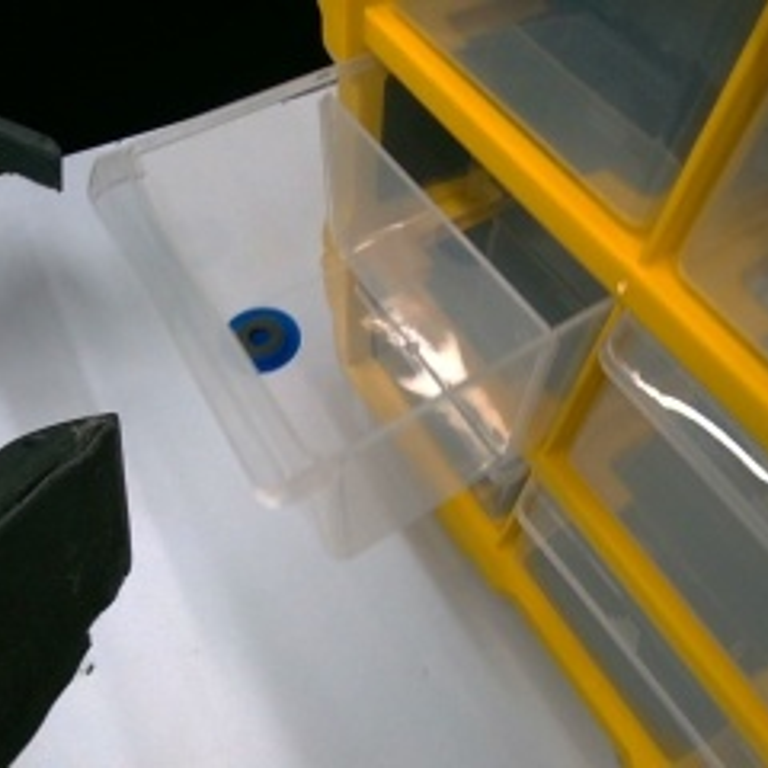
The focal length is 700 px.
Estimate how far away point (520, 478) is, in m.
0.264
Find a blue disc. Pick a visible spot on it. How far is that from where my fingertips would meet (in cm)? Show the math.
Where the fingertips would meet: at (450, 424), depth ≈ 11.2 cm
Blue disc: at (267, 331), depth ≈ 25.5 cm
Ahead = object depth - fingertip depth = 25.5 - 11.2 = 14.3 cm
Right of the fingertips ≈ -5.6 cm
Down from the fingertips ≈ -2.6 cm
Distance = sqrt(ahead^2 + right^2 + down^2) = sqrt(14.3^2 + (-5.6)^2 + (-2.6)^2) = 15.6 cm
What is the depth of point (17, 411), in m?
0.373
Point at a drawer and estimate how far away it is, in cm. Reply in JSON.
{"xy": [692, 728], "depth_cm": 22.3}
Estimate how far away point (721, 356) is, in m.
0.152
